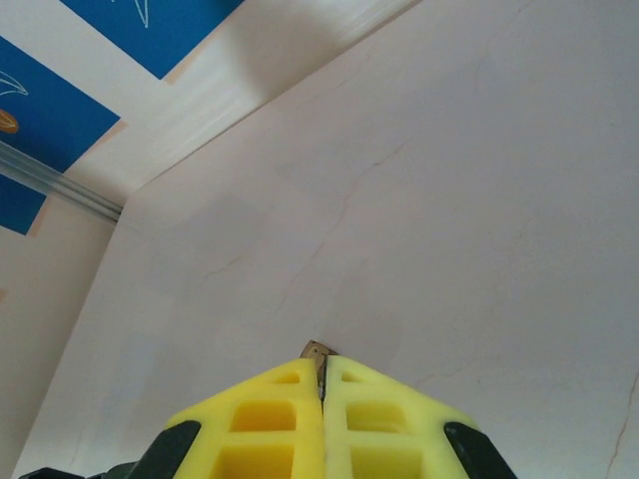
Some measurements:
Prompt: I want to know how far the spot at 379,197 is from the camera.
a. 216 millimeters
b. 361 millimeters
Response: b

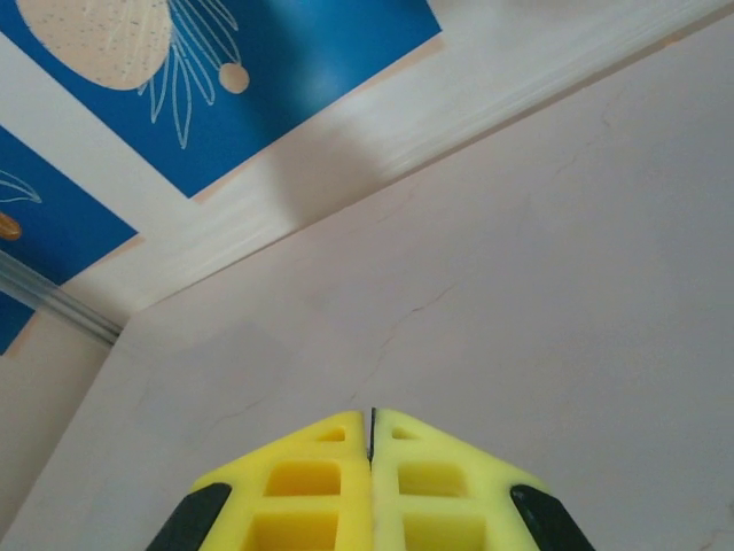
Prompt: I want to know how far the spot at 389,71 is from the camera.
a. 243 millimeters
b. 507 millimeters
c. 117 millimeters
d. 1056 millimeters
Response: b

